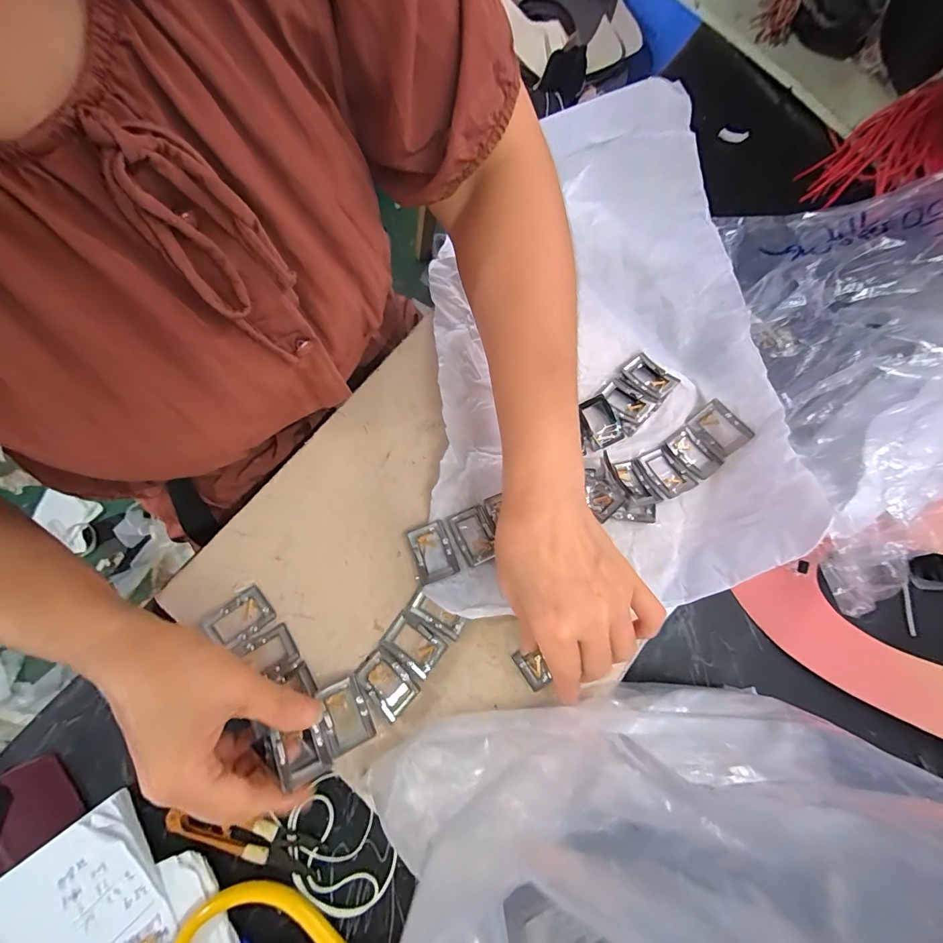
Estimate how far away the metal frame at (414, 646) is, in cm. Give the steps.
Opposite edges: (391, 625), (436, 665)
Actual size: about 4.2 cm
Apparent size = sqrt((436 - 391)^2 + (665 - 625)^2) = 60 px
Focal length: about 420 px
Depth = focal length * actual size / apparent size = 420 * 4.2 / 60 = 29.4 cm
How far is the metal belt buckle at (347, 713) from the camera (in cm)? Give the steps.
Opposite edges: (329, 686), (355, 747)
Actual size: about 4.4 cm
Apparent size = sqrt((355 - 329)^2 + (747 - 686)^2) = 66 px
Depth = focal length * actual size / apparent size = 420 * 4.4 / 66 = 28.0 cm
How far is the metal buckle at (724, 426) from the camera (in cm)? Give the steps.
Opposite edges: (700, 410), (739, 449)
Actual size: about 4.4 cm
Apparent size = sqrt((739 - 700)^2 + (449 - 410)^2) = 55 px
Depth = focal length * actual size / apparent size = 420 * 4.4 / 55 = 33.6 cm
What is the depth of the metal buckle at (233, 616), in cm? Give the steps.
Opposite edges: (211, 638), (266, 598)
Actual size: about 4.8 cm
Apparent size = sqrt((266 - 211)^2 + (638 - 598)^2) = 68 px
Depth = focal length * actual size / apparent size = 420 * 4.8 / 68 = 29.6 cm
